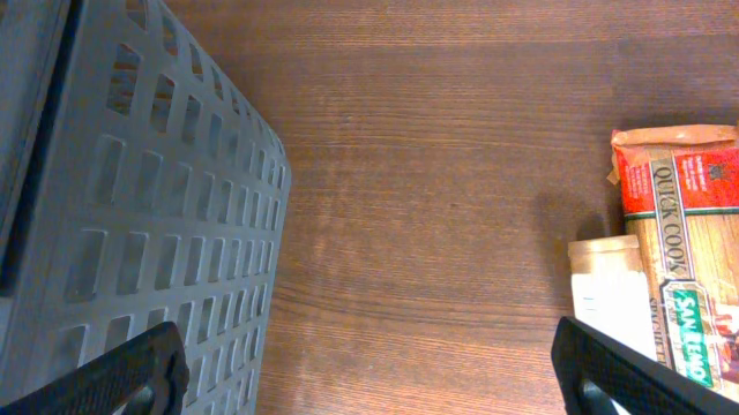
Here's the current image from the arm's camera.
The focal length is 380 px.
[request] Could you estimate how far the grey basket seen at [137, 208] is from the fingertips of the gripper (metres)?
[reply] Distance is 0.126m.
